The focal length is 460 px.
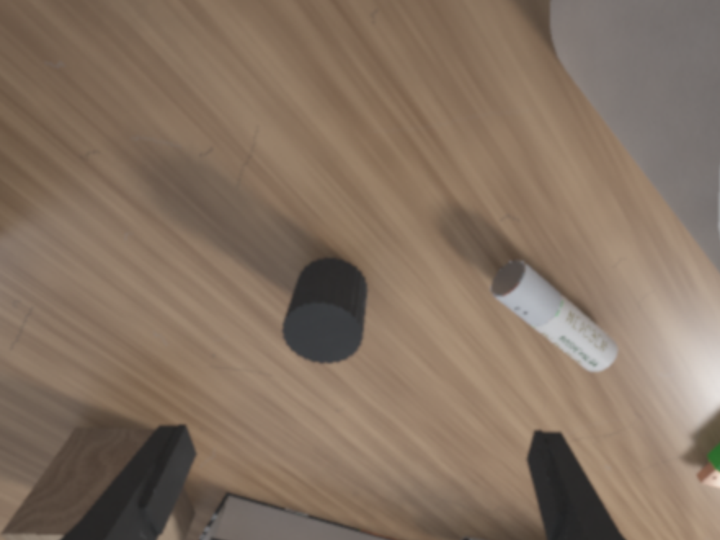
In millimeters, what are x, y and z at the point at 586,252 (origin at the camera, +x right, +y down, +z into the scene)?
(74, -6, 143)

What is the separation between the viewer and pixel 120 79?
0.127m

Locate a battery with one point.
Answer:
(554, 315)

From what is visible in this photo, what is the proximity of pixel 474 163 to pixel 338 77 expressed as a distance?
4.4 cm

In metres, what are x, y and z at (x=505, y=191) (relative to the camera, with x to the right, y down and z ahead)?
(0.044, -0.024, 0.134)

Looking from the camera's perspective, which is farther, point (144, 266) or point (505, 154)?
point (144, 266)

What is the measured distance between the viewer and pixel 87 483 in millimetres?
188

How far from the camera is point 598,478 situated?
0.209 metres

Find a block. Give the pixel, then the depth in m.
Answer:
(79,491), 0.185 m

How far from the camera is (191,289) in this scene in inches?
6.44

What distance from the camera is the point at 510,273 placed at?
5.60 inches

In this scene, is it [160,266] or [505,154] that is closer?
[505,154]

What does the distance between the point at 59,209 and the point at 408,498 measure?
0.636 feet

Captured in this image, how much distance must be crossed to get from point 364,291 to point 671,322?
0.111 meters

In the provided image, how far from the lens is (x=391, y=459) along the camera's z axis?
0.210 metres

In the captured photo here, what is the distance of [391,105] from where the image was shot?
12.4 cm

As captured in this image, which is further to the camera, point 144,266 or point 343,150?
point 144,266

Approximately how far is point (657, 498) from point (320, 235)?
214mm

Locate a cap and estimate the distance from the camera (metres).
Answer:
(327,312), 0.133 metres

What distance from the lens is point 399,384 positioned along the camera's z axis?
0.182m
